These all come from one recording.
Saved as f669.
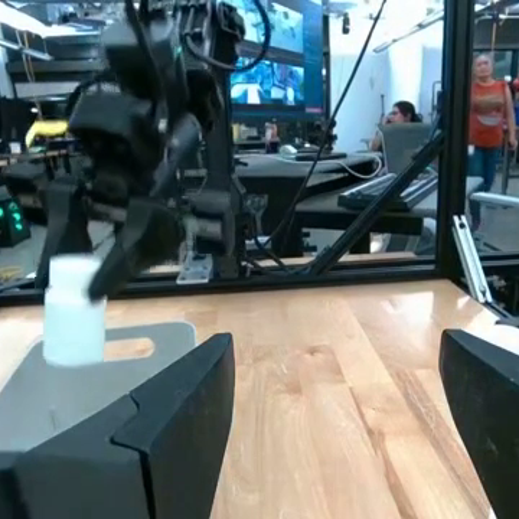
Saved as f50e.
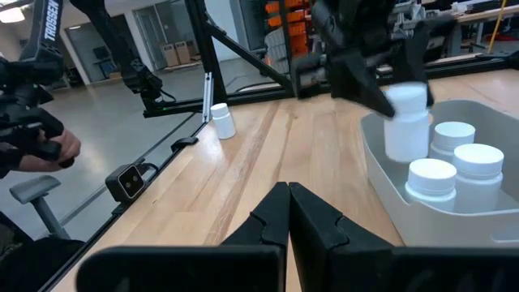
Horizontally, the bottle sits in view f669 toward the left.
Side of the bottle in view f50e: right.
